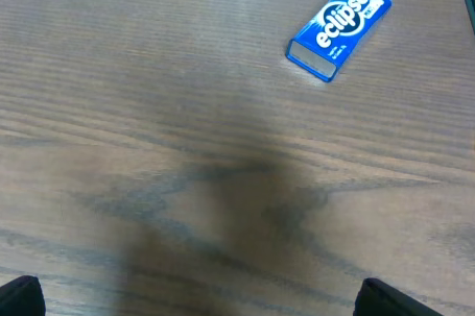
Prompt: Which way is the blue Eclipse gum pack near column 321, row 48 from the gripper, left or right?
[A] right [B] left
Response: [A]

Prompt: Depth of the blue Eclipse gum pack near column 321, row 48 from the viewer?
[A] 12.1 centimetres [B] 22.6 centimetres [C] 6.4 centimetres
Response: [B]

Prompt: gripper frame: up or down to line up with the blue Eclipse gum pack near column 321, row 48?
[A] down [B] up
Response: [B]

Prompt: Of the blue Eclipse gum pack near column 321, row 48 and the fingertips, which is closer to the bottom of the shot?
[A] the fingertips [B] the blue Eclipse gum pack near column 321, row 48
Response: [A]

